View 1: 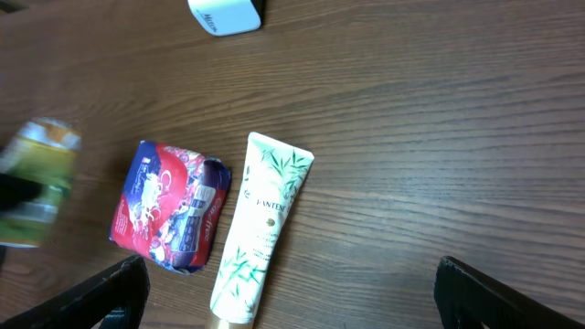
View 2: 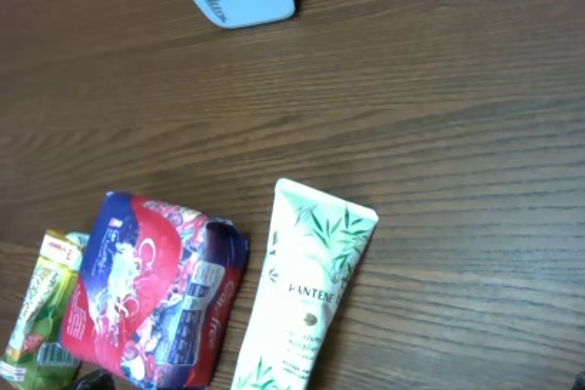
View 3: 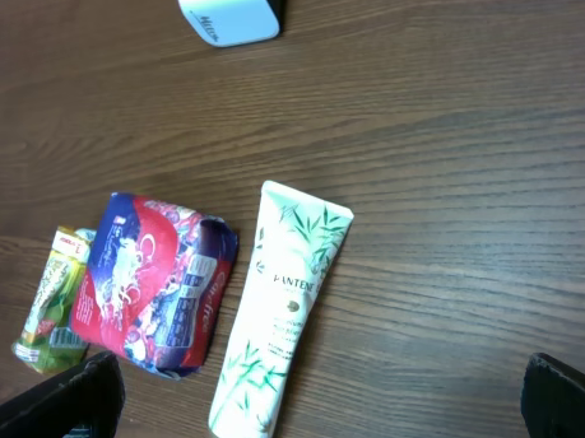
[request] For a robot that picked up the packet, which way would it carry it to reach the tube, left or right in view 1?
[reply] Right.
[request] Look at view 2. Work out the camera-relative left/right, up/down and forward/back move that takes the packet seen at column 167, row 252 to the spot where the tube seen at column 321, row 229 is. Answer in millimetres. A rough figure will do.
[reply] 105 millimetres right / 16 millimetres up / 13 millimetres back.
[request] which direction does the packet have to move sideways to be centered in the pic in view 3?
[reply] Right.
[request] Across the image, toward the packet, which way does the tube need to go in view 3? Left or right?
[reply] Left.
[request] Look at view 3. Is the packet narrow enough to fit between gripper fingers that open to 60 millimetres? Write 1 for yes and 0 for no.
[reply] 0
